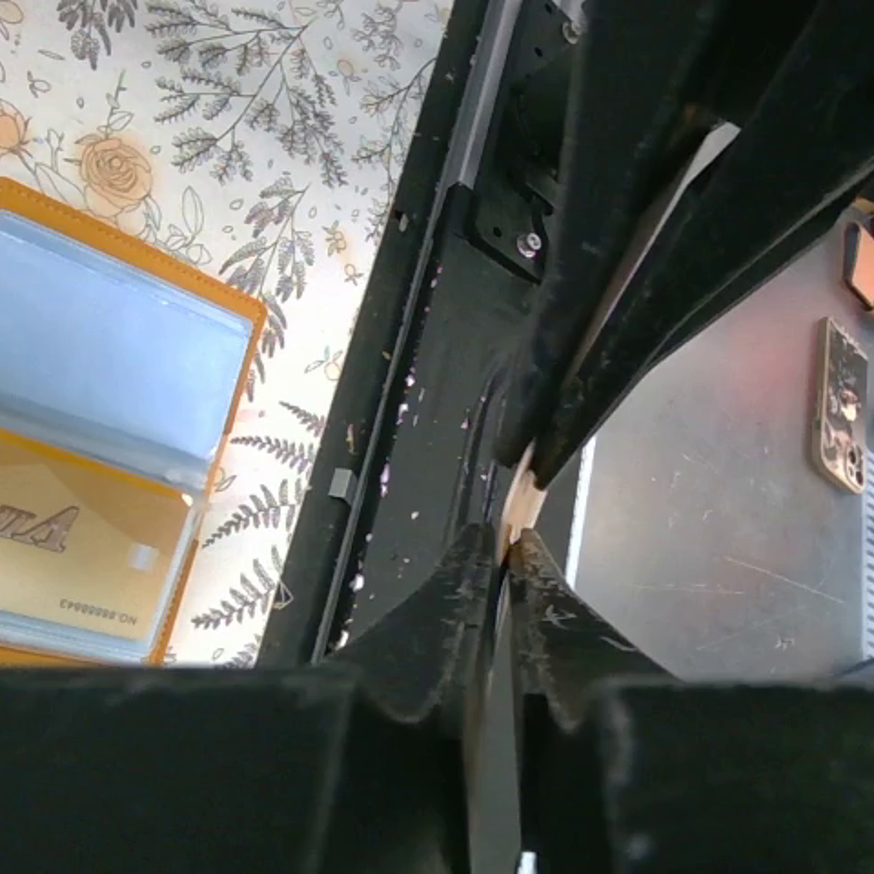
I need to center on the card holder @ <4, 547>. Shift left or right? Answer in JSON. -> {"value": "left"}
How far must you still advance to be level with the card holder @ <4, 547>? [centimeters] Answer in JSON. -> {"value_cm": 5.1}
